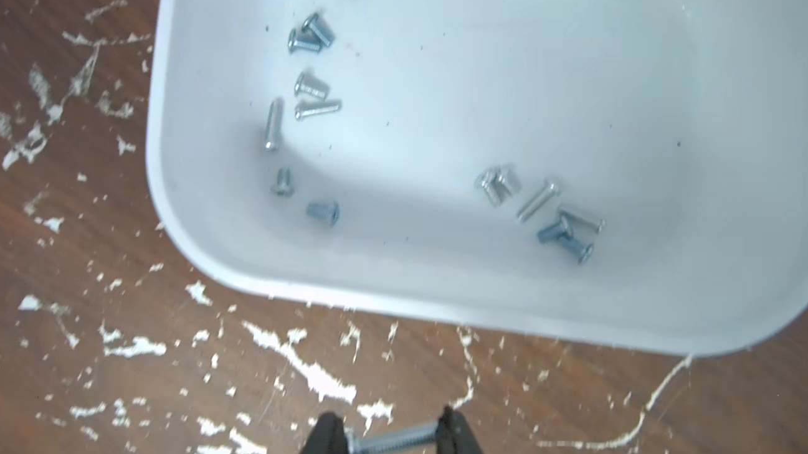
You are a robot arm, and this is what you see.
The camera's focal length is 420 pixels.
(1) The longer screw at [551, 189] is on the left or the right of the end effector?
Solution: right
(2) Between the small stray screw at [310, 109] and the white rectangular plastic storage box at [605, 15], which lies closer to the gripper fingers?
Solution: small stray screw
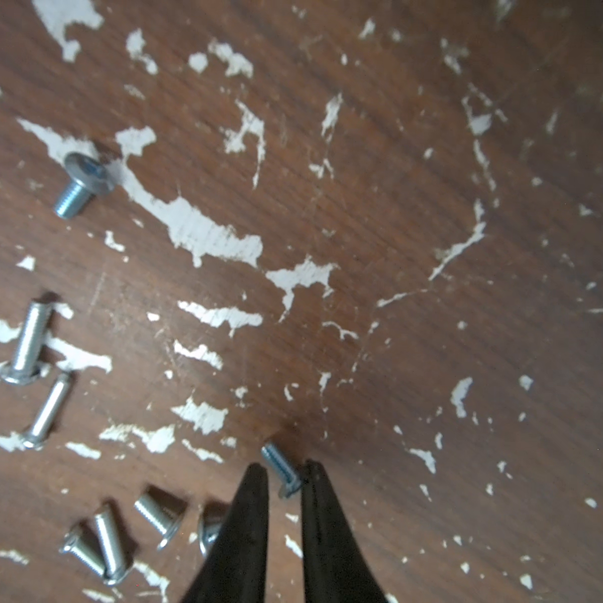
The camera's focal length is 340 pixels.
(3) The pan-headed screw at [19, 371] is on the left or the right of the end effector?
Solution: left
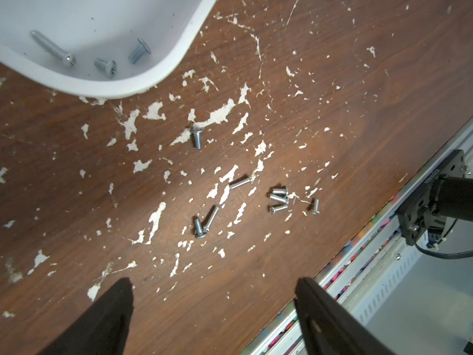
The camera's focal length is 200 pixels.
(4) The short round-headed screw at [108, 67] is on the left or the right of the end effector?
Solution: left
